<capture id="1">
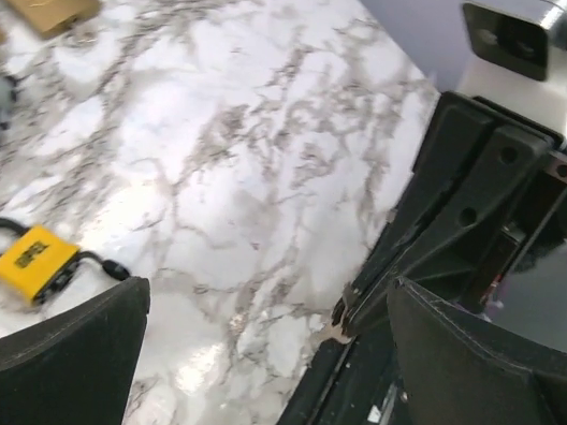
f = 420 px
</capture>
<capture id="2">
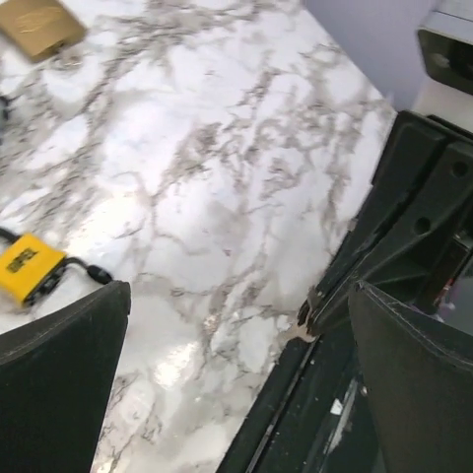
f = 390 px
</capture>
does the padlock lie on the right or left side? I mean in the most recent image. Left.
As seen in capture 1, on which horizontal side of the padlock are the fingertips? Right.
